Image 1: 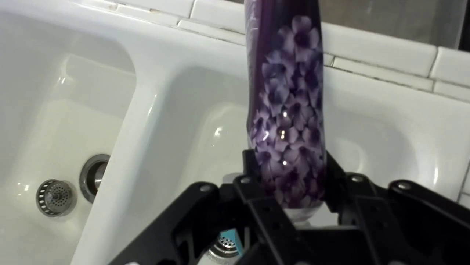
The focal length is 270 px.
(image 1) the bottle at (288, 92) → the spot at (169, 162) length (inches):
15.1
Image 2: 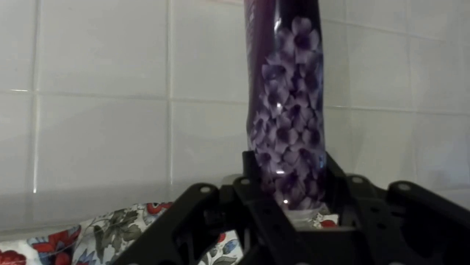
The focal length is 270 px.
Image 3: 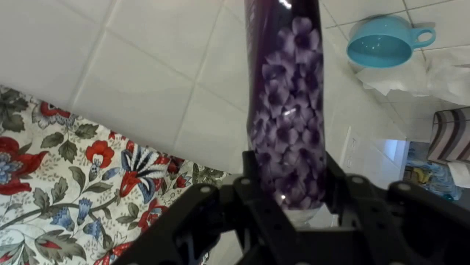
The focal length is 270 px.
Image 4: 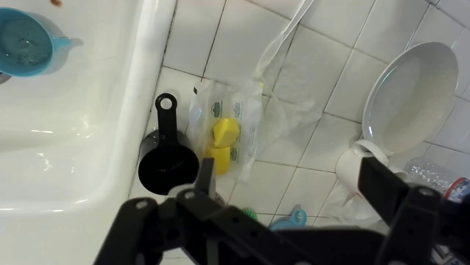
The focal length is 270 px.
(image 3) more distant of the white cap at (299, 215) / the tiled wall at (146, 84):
tiled wall
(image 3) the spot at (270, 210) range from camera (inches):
3.8
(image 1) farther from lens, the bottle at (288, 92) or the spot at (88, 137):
spot at (88, 137)
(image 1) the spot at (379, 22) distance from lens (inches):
51.2
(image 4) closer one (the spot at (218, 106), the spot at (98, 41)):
spot at (218, 106)
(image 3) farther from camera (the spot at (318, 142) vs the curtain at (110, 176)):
curtain at (110, 176)
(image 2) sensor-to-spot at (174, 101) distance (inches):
10.6
